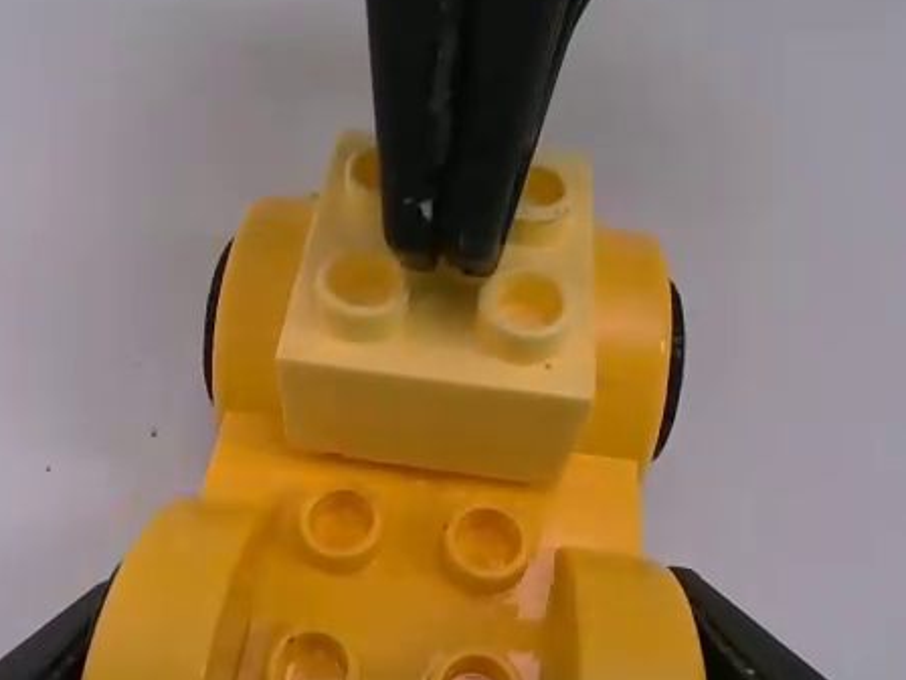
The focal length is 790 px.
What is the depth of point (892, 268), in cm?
14.1
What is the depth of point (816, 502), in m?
0.114
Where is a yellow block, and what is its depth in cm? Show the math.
Pixel: (441, 371)
Edges: (292, 291), (591, 326)
Size in the image = √((591 − 292)² + (326 − 291)²) = 301 px
True size ≈ 3.2 cm
Distance from the camera = focal length × true size / size in the image = 790 × 3.2 / 301 = 8.4 cm
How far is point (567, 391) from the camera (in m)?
0.079
